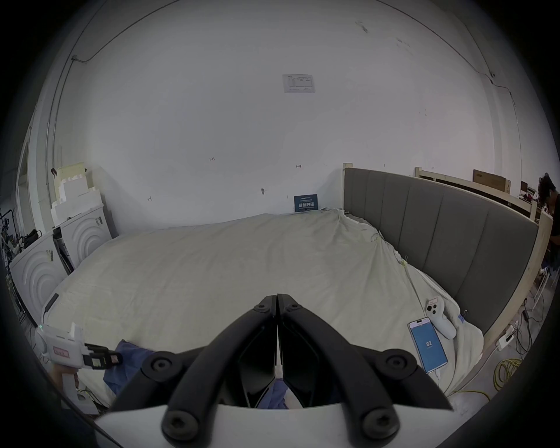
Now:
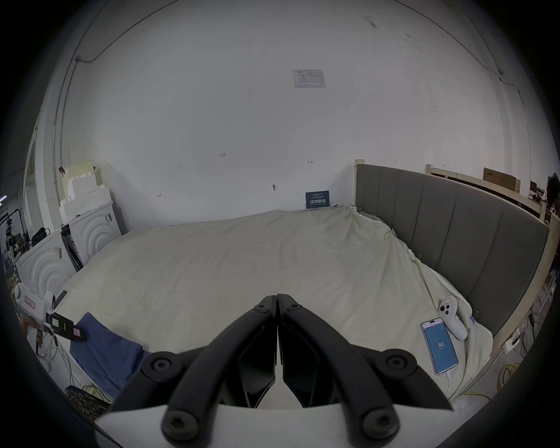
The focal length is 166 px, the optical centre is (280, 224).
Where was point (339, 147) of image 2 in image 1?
[327, 151]
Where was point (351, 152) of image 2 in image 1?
[339, 156]
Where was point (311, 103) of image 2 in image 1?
[301, 107]
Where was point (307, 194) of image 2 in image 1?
[296, 198]
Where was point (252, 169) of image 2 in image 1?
[241, 173]
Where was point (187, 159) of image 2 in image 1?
[178, 163]
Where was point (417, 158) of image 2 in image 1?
[406, 161]
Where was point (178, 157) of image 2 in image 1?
[169, 160]
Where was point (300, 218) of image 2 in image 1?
[288, 221]
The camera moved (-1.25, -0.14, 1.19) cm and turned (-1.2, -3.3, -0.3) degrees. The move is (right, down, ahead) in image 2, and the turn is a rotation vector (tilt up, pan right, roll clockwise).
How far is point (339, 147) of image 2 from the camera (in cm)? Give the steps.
Match in image 1: (327, 151)
Lens distortion: too large to triangulate
Depth ≈ 107.2 cm
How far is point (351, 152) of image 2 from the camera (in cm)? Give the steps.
Match in image 1: (339, 156)
Lens distortion: too large to triangulate
Depth ≈ 108.2 cm
